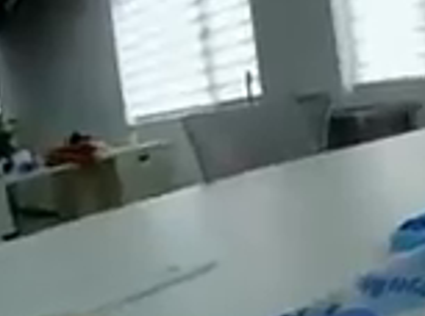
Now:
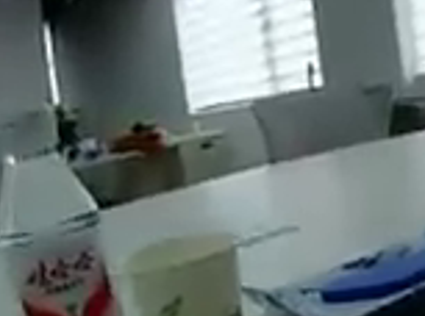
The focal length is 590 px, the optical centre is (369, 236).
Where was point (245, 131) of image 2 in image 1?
[181, 145]
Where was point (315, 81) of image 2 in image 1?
[253, 90]
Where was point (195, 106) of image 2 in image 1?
[133, 116]
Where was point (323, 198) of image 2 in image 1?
[250, 227]
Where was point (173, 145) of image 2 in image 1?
[109, 157]
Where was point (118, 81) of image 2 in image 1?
[54, 90]
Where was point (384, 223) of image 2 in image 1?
[313, 262]
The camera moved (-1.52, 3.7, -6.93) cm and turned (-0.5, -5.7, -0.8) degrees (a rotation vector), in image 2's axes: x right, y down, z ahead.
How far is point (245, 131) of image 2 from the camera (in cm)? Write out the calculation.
In image 1: (181, 145)
Lens distortion: too large to triangulate
Depth by eye ≈ 432.2 cm
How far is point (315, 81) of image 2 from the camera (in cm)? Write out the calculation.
In image 1: (253, 90)
Lens distortion: too large to triangulate
Depth by eye ≈ 372.3 cm
